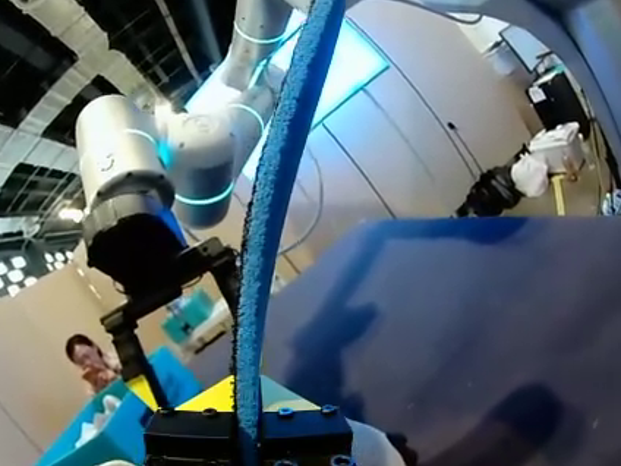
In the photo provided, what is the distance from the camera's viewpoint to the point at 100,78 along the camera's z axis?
3.80 metres

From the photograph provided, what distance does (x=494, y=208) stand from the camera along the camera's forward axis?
1980mm

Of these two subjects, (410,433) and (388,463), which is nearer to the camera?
(388,463)

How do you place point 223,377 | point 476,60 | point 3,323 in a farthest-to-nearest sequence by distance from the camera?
point 476,60 → point 3,323 → point 223,377

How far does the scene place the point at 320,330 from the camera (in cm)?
53.6

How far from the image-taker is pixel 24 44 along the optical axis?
208.8 cm

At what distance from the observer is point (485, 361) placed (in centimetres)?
23.7

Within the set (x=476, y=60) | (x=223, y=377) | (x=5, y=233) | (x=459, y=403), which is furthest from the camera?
(x=5, y=233)

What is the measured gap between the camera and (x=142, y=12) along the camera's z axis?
10.537ft

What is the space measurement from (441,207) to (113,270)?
2392 mm

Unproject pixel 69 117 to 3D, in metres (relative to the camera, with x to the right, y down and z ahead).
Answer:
(-3.955, -2.123, 3.846)

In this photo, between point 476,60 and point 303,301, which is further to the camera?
point 476,60

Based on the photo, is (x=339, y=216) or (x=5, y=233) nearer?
(x=339, y=216)

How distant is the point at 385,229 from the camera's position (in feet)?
2.61

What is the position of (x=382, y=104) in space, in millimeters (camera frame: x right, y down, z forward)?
(561, -934, 2104)

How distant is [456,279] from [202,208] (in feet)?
1.19

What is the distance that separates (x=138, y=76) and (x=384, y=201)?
14.802 ft

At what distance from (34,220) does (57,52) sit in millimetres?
3647

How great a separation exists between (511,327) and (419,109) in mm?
2232

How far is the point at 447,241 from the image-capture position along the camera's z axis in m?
0.50

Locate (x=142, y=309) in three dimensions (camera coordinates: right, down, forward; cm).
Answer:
(-14.5, 6.7, 23.6)

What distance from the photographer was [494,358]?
0.23 m

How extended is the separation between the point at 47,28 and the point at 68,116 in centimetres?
196.5
